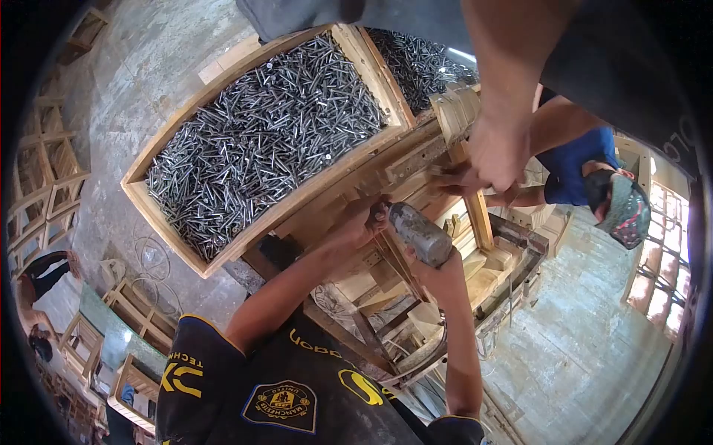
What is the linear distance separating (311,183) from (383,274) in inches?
27.70

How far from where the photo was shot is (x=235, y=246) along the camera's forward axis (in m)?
0.27

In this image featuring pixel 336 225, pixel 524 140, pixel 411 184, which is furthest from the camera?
pixel 411 184

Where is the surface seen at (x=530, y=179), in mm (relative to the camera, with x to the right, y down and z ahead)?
(2196, -679, 2194)

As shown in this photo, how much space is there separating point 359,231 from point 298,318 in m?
0.19

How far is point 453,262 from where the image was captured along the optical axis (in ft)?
1.02

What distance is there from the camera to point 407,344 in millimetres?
2182

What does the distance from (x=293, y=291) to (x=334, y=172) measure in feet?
0.59

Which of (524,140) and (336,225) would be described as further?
(336,225)

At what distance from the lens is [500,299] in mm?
776

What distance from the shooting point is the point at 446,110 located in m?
0.27

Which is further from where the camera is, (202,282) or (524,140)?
(202,282)

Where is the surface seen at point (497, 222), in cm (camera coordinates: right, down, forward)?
(73.1, -5.8, 102.5)

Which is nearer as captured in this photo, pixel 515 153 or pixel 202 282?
pixel 515 153

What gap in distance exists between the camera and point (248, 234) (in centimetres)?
27.4

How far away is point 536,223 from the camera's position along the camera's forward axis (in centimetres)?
191.2

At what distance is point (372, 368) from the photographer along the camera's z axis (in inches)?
23.01

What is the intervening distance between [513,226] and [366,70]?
40.68 inches

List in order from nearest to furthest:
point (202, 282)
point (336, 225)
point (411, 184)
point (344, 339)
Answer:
point (336, 225)
point (411, 184)
point (344, 339)
point (202, 282)

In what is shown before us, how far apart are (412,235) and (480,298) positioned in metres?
0.49

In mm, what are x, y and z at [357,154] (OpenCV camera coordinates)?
(1, -101, 281)

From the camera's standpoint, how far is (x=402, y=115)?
0.904 ft

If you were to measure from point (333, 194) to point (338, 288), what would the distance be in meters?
0.73
